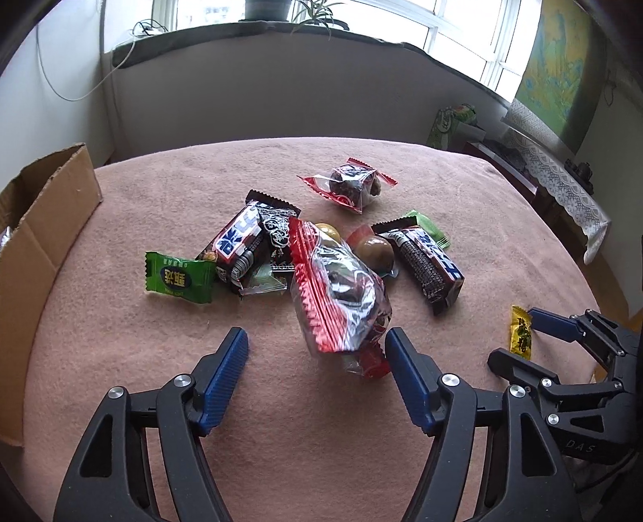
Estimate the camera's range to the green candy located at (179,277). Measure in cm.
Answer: 12.3 cm
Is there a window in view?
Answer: Yes, at the top.
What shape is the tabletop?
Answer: The tabletop looks rounded.
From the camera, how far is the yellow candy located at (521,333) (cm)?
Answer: 13.2 cm
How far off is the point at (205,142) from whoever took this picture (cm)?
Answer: 59.8 cm
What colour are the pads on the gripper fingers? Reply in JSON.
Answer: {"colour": "blue"}
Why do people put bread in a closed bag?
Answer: A closed bag keeps the bread from drying out and going stale too quickly.
